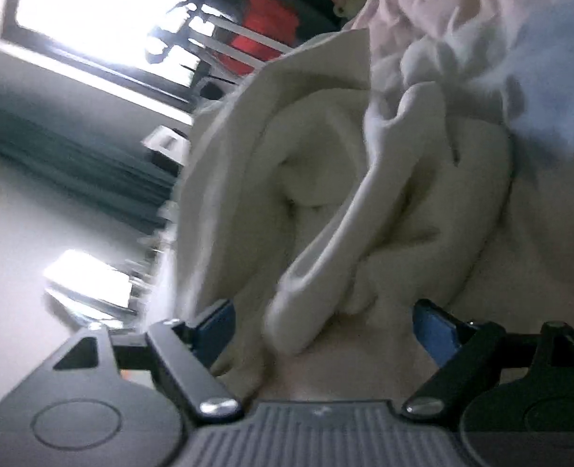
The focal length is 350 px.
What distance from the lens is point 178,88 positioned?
1.69m

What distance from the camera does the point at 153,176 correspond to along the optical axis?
1850mm

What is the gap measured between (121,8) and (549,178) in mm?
1888

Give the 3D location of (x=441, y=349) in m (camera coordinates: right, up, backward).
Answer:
(0.048, -0.037, -0.100)

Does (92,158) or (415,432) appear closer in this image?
(415,432)

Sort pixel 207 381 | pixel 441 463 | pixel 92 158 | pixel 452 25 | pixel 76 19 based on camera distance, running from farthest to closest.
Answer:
pixel 92 158 → pixel 76 19 → pixel 452 25 → pixel 207 381 → pixel 441 463

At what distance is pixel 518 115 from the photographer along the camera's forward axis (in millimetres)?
150

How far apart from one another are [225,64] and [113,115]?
982mm

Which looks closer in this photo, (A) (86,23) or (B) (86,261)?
(A) (86,23)

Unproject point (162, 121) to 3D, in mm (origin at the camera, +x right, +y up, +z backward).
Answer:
(-678, 594, -1748)

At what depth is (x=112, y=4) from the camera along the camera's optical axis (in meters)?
1.32

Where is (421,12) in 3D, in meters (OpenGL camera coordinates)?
(0.132, 0.228, -0.291)

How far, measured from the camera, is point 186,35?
3.016 ft

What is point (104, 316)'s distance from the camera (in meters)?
1.61

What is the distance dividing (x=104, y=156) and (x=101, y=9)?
81.5 cm

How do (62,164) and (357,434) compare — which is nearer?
(357,434)

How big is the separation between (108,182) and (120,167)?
0.13 metres

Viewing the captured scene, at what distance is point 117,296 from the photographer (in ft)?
5.66

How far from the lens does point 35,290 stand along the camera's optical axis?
4.979ft

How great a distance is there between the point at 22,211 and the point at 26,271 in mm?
419

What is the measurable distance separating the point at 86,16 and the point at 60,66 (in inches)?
12.85

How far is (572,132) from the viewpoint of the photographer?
116mm

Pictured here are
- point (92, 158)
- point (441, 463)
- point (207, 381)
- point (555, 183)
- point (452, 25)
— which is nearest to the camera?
point (441, 463)
